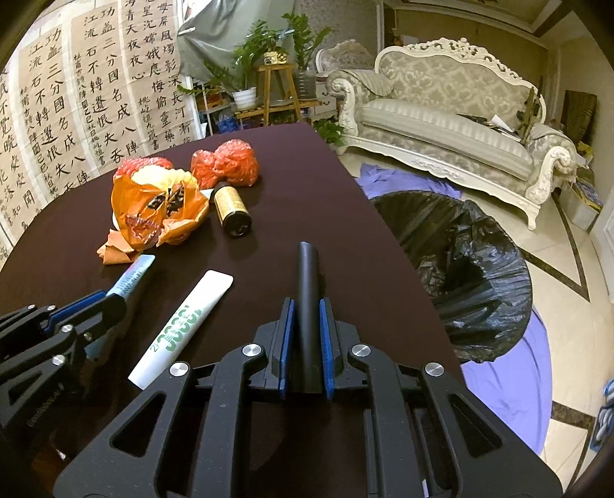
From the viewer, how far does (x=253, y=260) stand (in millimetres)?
163

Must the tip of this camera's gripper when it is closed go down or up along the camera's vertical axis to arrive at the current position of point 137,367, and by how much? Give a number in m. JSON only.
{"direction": "down", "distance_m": 0.028}

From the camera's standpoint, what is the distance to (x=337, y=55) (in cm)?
240.0

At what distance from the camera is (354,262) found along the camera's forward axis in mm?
159

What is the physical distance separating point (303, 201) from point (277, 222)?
1.43 inches

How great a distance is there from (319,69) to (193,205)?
3.191 metres

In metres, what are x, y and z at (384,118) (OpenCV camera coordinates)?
(0.508, -0.861, 1.349)

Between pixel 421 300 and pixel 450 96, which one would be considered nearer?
pixel 421 300

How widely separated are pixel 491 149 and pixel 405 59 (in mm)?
1181

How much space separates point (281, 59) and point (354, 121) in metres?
0.696

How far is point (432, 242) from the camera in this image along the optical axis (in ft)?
1.211

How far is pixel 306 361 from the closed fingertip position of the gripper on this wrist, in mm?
34

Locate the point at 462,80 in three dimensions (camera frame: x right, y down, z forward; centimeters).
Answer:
(124.5, -135.8, 123.4)

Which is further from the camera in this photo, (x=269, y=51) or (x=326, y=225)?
(x=269, y=51)

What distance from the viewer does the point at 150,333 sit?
119 mm

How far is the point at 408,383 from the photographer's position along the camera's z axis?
0.211 feet

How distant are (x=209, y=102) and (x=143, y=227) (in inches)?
59.67

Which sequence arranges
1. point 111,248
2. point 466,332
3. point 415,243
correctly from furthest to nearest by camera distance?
point 415,243 > point 466,332 > point 111,248

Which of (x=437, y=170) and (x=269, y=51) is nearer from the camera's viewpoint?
(x=269, y=51)

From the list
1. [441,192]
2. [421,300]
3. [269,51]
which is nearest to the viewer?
[421,300]

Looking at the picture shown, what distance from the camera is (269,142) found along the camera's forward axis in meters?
0.345

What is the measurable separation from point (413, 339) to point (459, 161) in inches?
60.63

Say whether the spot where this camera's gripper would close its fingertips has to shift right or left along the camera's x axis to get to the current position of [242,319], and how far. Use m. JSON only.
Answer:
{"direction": "left", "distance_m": 0.039}

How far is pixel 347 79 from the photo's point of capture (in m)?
1.350

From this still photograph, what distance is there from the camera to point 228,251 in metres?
0.170

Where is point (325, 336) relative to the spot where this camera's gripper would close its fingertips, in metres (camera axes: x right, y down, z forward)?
(0.006, -0.001, -0.040)

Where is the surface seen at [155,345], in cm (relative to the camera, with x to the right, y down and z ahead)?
(-8.3, 5.3, 10.1)
